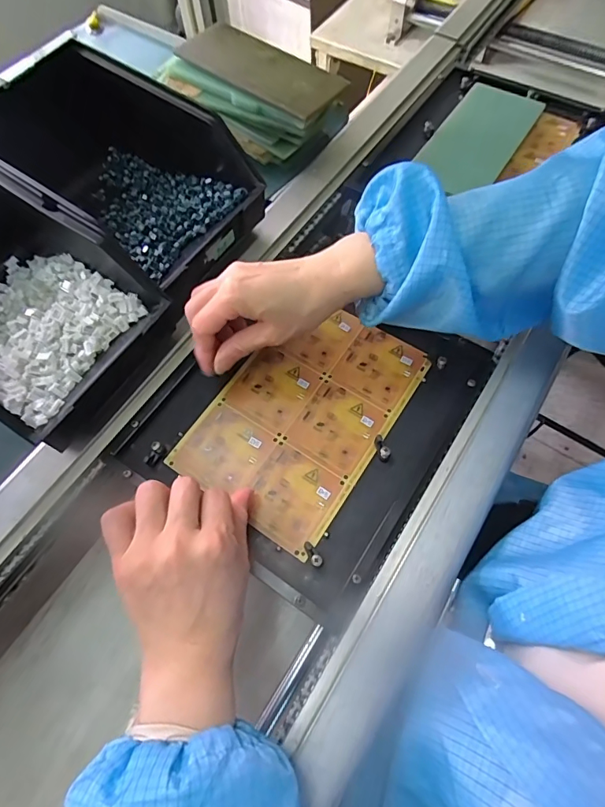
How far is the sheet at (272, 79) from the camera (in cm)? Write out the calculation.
Edge pixels: (194, 35), (330, 103)
Actual size ≈ 16.6 cm
Apparent size = √((330 − 194)² + (103 − 35)²) = 152 px
Focal length ≈ 440 px
Depth = focal length × actual size ÷ apparent size = 440 × 16.6 ÷ 152 = 48.1 cm
